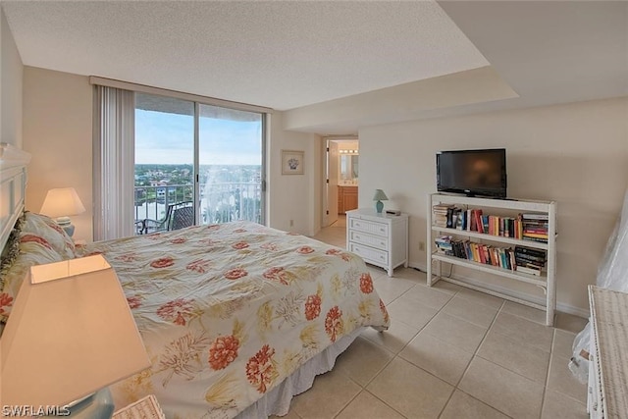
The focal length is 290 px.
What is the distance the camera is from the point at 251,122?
15.3 feet

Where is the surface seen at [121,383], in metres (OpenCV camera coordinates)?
(-0.76, 0.69, 1.13)

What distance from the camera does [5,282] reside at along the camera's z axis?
1.07 m

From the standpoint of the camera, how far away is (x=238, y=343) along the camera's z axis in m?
1.44

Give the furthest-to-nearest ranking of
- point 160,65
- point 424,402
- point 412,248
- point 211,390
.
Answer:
point 412,248, point 160,65, point 424,402, point 211,390

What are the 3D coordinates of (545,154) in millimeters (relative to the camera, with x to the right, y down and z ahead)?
(2260, -537, 2807)

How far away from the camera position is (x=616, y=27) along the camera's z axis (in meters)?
1.26

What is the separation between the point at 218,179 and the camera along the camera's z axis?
4.36 metres

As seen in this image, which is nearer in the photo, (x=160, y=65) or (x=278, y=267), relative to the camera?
(x=278, y=267)

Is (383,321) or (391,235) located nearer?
(383,321)

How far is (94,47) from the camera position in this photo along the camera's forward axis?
2.32m

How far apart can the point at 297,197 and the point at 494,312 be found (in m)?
3.54

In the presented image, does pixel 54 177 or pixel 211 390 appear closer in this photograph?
pixel 211 390

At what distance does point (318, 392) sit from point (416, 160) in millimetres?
2999

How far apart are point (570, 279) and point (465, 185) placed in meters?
1.27

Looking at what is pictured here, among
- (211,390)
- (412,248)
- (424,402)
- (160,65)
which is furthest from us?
(412,248)

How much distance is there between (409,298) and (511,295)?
1073mm

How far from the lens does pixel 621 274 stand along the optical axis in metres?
1.97

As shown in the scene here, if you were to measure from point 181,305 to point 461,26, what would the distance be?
6.10 ft

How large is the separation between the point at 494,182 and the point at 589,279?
3.90 feet

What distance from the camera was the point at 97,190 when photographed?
3227mm

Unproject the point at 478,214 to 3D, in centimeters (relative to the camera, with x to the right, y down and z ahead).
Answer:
(172, 5, 301)

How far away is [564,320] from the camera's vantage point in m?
2.58
